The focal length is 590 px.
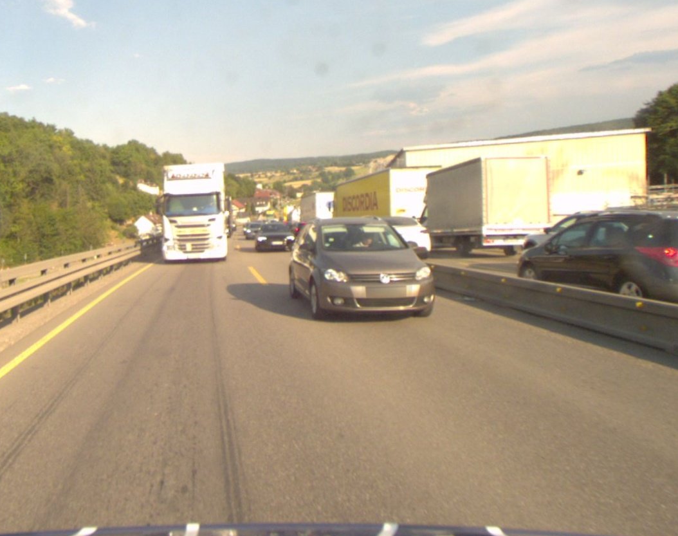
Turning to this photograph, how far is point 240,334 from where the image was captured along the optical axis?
8578 mm

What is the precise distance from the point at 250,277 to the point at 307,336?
876 cm

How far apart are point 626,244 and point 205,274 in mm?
11758

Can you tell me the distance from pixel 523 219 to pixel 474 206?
1.51 m

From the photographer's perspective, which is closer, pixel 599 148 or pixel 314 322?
pixel 314 322

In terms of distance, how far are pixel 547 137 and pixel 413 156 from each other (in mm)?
13662

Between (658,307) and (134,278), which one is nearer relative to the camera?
(658,307)

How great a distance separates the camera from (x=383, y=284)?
9.59 meters

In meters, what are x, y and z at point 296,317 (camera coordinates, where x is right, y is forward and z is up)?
(-0.83, 10.17, -0.84)

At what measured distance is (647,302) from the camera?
30.2ft

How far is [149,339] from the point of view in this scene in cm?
817

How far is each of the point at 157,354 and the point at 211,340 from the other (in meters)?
1.01

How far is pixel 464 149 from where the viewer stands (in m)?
66.7

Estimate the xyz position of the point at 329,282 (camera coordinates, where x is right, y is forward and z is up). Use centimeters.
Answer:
(-26, 953, -23)

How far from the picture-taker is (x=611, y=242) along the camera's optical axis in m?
10.1

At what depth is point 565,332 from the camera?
29.2 ft

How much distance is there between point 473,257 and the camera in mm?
23845

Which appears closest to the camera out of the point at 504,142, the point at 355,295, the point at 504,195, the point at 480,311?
the point at 355,295

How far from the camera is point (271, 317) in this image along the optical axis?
33.4 feet

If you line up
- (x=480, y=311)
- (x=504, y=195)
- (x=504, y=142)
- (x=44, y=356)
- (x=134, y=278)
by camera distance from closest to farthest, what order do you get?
1. (x=44, y=356)
2. (x=480, y=311)
3. (x=134, y=278)
4. (x=504, y=195)
5. (x=504, y=142)

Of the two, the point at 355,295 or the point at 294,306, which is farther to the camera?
the point at 294,306

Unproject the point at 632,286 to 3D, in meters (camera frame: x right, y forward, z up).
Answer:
(4.44, 10.93, -0.25)

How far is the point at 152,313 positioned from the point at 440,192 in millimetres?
15923
